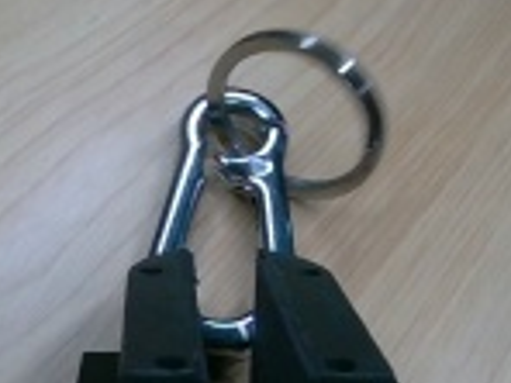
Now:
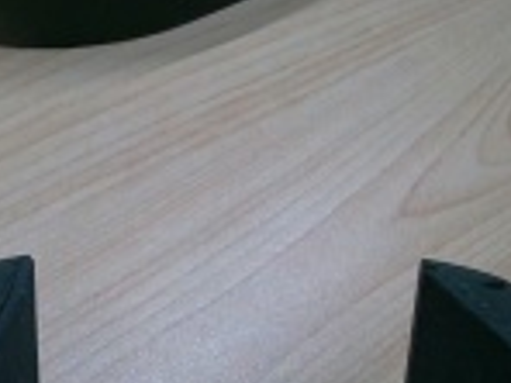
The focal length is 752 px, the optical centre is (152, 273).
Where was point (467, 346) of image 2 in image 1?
on the gripper
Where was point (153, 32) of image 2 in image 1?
out of view
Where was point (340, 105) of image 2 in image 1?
out of view
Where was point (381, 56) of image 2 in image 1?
out of view
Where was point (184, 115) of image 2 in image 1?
out of view
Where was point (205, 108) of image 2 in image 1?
out of view
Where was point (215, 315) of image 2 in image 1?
out of view
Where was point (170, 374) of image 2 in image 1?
out of view
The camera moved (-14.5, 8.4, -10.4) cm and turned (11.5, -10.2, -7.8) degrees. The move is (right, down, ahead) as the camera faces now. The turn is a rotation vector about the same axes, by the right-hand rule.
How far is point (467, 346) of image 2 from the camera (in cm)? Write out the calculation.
Same point in image 1: it moves with the camera, so can't triangulate
Depth ≈ 8.6 cm
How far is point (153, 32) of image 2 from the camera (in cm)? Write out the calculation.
Same point in image 1: out of view, so can't triangulate
Depth ≈ 22.3 cm
